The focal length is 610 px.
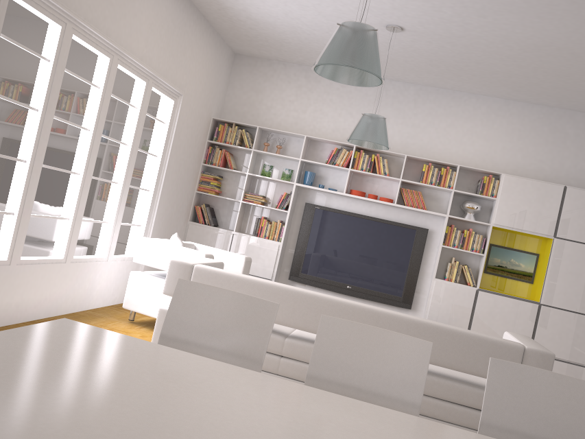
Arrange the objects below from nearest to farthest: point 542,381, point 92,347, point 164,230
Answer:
point 92,347 → point 542,381 → point 164,230

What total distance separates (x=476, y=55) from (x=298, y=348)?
13.5ft

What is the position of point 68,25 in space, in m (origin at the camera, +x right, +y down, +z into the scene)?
(-1.75, -1.51, 4.69)

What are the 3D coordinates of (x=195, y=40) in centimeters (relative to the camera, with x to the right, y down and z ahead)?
(-116, -213, 717)

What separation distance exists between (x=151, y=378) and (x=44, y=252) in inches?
146

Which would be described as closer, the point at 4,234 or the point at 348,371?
the point at 348,371

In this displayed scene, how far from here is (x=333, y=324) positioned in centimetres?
260

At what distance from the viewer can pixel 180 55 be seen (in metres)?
6.84

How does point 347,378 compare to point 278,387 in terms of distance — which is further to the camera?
point 347,378

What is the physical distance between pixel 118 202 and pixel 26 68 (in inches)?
79.7

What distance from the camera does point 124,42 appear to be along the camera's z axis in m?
5.58

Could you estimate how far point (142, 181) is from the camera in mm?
6741

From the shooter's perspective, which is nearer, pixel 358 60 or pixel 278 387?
pixel 278 387

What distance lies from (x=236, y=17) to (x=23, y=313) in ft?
13.4

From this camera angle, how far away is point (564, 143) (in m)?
7.88

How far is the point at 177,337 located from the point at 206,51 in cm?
562

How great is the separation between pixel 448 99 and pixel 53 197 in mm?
5313

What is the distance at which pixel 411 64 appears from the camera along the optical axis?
739 cm

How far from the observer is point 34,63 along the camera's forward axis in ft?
14.7

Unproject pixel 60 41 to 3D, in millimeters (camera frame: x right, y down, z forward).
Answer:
(-1799, -1377, 4641)

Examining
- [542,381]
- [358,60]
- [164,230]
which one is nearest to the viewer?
[542,381]

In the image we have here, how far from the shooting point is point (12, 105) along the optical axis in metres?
4.34

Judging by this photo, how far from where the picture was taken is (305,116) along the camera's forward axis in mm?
8472
